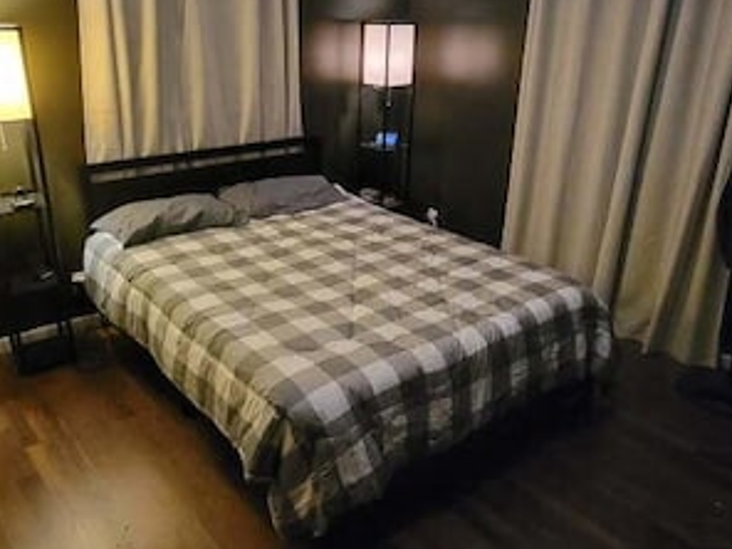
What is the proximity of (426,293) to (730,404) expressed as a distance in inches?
58.9

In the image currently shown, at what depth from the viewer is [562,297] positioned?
2531mm

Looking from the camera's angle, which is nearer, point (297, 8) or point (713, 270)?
point (713, 270)

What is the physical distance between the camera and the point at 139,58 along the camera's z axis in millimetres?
3166

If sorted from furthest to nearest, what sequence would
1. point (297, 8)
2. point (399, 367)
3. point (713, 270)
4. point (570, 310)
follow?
1. point (297, 8)
2. point (713, 270)
3. point (570, 310)
4. point (399, 367)

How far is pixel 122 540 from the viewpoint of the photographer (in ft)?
6.79

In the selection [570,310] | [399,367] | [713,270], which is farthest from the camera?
[713,270]

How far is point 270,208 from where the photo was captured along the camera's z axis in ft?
11.3

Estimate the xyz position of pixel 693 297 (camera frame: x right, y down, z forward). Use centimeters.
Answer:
(157, 11, 315)

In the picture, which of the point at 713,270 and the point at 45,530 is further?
the point at 713,270

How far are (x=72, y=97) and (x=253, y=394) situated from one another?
2.02m

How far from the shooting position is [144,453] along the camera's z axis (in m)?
2.47

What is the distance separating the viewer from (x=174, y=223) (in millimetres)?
3081

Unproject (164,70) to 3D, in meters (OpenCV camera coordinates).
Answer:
(-1.08, -1.08, 3.25)

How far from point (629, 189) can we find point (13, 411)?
315 centimetres

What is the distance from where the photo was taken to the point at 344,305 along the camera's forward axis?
245cm

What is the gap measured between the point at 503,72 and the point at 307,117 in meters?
1.24

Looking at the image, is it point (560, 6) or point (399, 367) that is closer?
point (399, 367)

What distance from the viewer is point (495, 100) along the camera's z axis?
3.98 metres

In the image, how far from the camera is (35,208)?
2943 mm

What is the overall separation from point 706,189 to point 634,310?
2.47ft

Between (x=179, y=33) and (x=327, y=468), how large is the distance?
97.4 inches

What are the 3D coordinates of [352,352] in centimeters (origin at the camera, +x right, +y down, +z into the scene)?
(-5, 25, 209)
